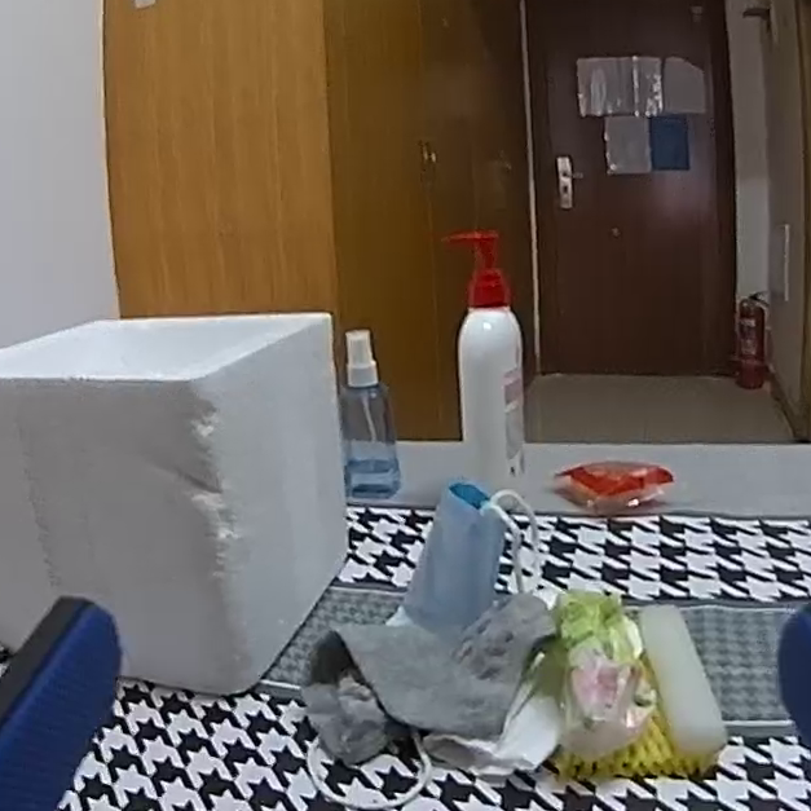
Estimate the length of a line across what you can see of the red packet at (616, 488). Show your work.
True size ≈ 8.6 cm
Endpoints: (556, 488), (669, 488)
Apparent size = 669 − 556 = 113 px
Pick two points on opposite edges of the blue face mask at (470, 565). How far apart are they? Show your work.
True size ≈ 4.1 cm
Endpoints: (422, 548), (499, 576)
Apparent size = √((499 − 422)² + (576 − 548)²) = 82 px
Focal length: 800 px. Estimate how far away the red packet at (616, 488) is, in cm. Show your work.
Depth = focal length × true size ÷ apparent size = 800 × 8.6 ÷ 113 = 60.9 cm
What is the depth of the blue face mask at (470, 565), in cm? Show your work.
Depth = focal length × true size ÷ apparent size = 800 × 4.1 ÷ 82 = 40.0 cm
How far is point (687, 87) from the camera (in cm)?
369.0
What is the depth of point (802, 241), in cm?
281.8
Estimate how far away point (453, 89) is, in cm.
254.4
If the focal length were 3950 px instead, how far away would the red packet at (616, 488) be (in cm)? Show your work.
Depth = focal length × true size ÷ apparent size = 3950 × 8.6 ÷ 113 = 300.6 cm
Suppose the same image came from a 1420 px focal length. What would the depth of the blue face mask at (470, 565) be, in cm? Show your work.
Depth = focal length × true size ÷ apparent size = 1420 × 4.1 ÷ 82 = 71.0 cm
